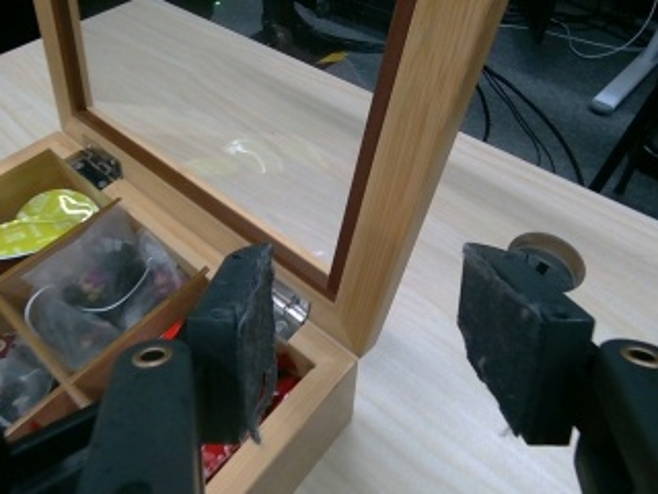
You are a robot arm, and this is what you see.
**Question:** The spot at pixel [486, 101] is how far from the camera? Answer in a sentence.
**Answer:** The spot at pixel [486, 101] is at a depth of 145.0 cm.

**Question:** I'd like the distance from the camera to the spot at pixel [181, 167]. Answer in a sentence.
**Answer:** The z-distance from the camera to the spot at pixel [181, 167] is 21.9 cm.

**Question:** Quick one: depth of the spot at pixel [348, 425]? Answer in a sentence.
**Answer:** From the lens, the spot at pixel [348, 425] is about 23.3 cm away.

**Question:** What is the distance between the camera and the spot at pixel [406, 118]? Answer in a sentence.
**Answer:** From the lens, the spot at pixel [406, 118] is about 12.2 cm away.

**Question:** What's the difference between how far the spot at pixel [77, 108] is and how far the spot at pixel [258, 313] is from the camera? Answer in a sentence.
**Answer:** Behind the spot at pixel [258, 313], at a greater camera distance, sits the spot at pixel [77, 108], by 16.9 cm.

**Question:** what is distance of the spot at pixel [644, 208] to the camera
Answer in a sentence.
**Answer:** The spot at pixel [644, 208] lies at roughly 114.5 cm from the camera.

